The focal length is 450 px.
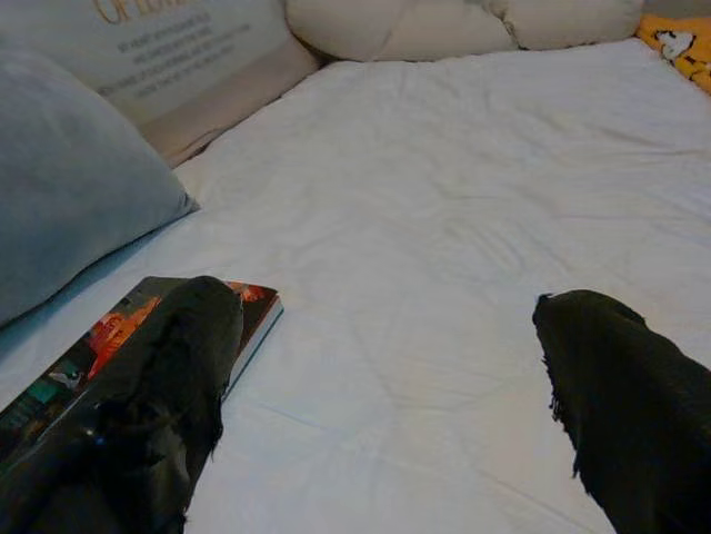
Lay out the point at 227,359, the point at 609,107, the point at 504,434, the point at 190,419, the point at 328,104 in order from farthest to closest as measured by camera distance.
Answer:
the point at 328,104 > the point at 609,107 > the point at 504,434 > the point at 227,359 > the point at 190,419

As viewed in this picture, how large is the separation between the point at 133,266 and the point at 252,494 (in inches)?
11.85

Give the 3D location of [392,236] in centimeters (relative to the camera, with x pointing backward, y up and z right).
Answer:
(-44.5, 2.9, 3.9)

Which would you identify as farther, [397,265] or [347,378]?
[397,265]

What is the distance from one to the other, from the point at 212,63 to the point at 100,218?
45.7 cm

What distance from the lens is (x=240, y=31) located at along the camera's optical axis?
86.0cm

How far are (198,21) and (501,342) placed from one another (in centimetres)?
74.8

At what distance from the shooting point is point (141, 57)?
0.66 m

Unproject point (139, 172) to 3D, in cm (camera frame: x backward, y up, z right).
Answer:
(-48.8, 10.0, -23.0)

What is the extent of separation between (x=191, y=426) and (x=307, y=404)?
235 mm

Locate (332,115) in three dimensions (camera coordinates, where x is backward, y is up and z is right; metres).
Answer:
(-0.768, 0.255, -0.034)

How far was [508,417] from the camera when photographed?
27.1 cm

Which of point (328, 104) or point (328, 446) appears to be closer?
point (328, 446)

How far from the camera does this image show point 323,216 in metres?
0.50

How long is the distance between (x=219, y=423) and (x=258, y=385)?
0.784 feet

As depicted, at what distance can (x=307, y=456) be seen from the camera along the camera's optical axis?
268 millimetres

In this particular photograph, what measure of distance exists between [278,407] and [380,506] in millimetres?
93

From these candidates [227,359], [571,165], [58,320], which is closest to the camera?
[227,359]

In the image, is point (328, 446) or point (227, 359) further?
point (328, 446)

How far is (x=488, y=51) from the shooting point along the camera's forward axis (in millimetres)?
960

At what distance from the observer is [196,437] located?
7.5cm

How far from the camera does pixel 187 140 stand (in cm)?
72.7

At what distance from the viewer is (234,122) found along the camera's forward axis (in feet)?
2.65
